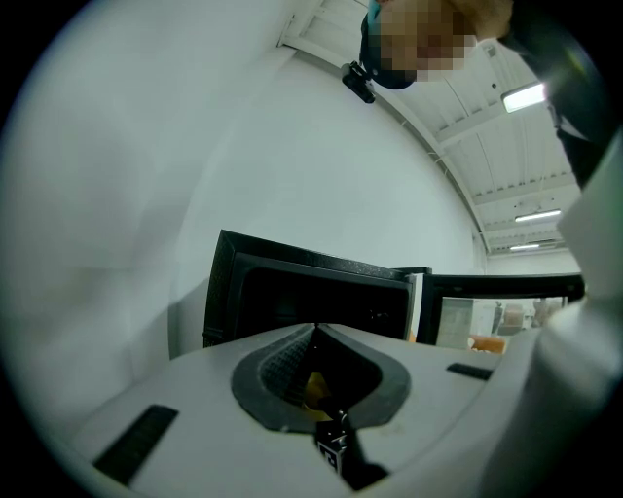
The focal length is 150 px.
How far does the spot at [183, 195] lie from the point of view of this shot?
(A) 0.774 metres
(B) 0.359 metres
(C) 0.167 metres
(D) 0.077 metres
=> (B)
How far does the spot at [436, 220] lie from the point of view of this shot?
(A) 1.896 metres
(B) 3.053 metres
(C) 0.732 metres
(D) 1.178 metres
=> (D)
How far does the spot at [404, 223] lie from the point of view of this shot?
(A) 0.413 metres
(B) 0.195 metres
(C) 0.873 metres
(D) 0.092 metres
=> (C)
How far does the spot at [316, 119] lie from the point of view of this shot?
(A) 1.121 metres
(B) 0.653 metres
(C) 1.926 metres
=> (B)
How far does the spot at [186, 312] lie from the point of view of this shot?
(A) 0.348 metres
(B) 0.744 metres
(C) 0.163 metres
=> (A)
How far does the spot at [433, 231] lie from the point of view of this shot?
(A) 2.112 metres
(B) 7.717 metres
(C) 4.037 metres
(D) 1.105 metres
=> (D)
